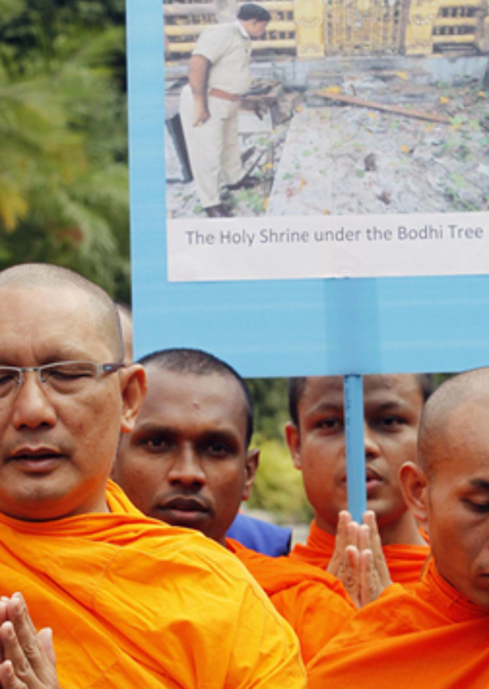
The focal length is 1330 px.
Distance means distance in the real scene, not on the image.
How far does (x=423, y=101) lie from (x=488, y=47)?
244mm

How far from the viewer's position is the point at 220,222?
3.73m

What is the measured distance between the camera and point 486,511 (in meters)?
2.71

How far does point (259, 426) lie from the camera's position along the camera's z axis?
1589cm

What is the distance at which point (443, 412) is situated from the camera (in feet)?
9.41

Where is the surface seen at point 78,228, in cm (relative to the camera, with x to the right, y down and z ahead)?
(-186, -131, 1505)

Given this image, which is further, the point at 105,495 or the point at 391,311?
the point at 391,311

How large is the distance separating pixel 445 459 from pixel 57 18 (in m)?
16.8

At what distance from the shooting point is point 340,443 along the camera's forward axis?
3.88 meters

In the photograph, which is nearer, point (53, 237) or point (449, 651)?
point (449, 651)

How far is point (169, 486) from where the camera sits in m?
3.49

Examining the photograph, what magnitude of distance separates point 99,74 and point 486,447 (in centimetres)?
1416

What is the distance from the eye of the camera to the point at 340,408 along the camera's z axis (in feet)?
12.9

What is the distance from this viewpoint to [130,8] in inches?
150

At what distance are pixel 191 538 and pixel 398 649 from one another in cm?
56

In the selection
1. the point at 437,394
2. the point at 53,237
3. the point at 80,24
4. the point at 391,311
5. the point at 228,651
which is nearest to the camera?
the point at 228,651

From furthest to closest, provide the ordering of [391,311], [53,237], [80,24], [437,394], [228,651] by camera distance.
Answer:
[80,24] → [53,237] → [391,311] → [437,394] → [228,651]

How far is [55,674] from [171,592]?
0.92 feet

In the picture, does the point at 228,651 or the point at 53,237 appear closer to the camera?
the point at 228,651

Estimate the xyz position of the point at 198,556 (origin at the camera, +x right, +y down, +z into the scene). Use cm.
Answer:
(-9, 40, 249)

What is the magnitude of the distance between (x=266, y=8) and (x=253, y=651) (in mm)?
2092

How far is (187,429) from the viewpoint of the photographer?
139 inches

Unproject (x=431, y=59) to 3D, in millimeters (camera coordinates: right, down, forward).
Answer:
(537, -817, 3804)
